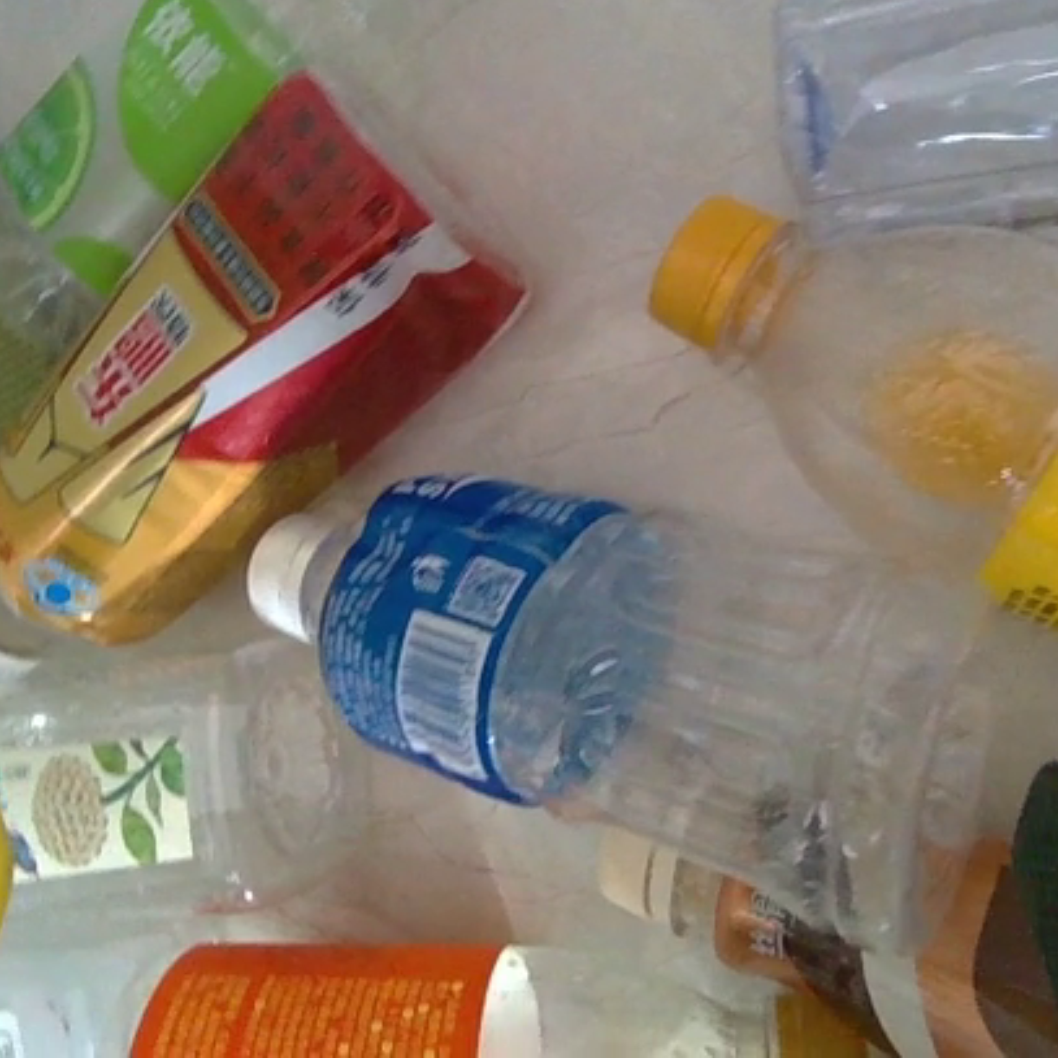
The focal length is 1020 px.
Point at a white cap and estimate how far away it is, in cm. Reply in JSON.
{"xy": [284, 552], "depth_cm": 23.8}
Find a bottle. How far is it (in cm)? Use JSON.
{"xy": [747, 700], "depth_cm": 16.4}
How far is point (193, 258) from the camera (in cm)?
22.2
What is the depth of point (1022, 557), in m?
0.167
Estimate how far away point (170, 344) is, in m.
0.222
